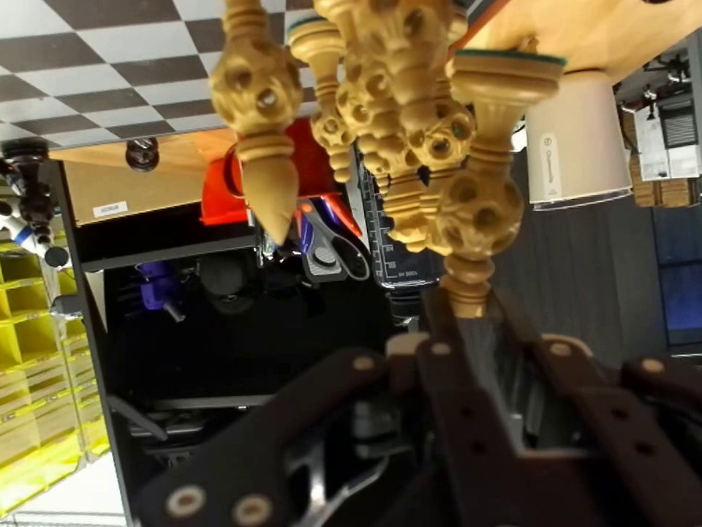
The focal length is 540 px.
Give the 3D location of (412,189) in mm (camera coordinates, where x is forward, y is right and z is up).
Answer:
(273, 32, 38)

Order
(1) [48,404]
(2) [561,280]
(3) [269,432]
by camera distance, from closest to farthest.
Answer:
(3) [269,432] < (2) [561,280] < (1) [48,404]

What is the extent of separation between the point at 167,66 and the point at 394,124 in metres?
0.152

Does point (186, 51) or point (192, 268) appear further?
point (192, 268)

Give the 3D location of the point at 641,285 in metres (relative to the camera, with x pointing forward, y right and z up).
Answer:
(4.948, 2.739, -0.203)

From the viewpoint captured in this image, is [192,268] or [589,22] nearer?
[589,22]

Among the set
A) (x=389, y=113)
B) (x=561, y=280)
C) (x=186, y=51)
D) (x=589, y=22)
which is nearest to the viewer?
(x=389, y=113)

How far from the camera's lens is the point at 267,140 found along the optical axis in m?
0.146

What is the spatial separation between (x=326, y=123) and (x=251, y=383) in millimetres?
1277

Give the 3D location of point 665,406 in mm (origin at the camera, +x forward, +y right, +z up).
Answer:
(109, 65, -30)

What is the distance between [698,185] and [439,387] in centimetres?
536.9

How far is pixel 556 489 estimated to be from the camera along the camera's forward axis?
0.278 feet

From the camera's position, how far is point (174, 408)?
4.854ft

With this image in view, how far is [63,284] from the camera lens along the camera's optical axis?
3.855m

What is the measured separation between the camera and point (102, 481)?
13.579ft

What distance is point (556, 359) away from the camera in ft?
0.394

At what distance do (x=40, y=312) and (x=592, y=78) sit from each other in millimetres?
4279

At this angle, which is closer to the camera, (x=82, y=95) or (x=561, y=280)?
(x=82, y=95)

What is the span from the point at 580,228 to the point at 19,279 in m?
3.896

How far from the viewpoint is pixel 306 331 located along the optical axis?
1498 millimetres

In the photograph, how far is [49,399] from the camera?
3.998m

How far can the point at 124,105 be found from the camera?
0.316 meters

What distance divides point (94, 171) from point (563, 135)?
121.3 cm
